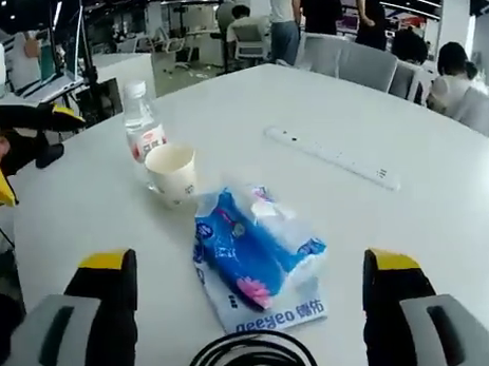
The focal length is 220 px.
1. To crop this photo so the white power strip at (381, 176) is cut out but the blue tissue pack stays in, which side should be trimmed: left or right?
right
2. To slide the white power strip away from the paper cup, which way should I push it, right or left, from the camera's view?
right
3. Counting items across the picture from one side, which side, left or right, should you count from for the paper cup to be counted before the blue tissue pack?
left
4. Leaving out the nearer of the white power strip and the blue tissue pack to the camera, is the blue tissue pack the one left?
no
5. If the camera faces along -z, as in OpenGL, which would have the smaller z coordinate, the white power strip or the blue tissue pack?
the white power strip
